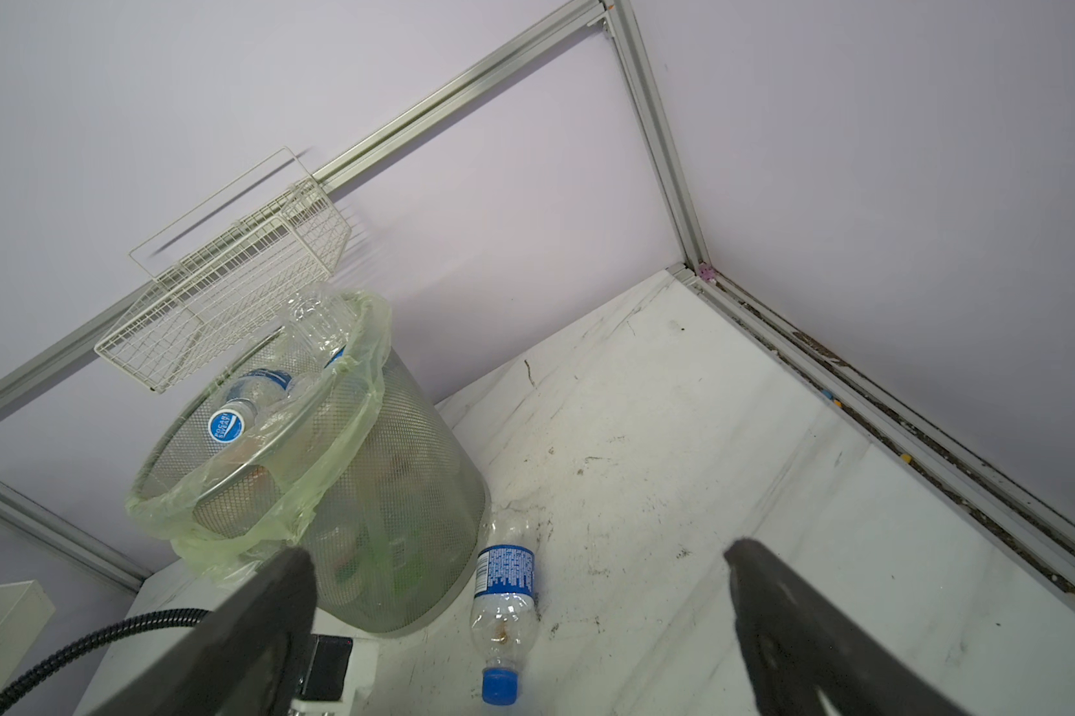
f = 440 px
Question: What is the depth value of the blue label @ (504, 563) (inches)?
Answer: The blue label @ (504, 563) sits about 16.7 inches away.

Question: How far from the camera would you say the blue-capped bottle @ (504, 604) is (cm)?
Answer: I'd estimate 40.5 centimetres.

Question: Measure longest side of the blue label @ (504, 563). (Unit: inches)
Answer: Looks like 2.2 inches.

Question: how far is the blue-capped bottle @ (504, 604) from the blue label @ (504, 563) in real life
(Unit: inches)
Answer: Estimated: 1.3 inches.

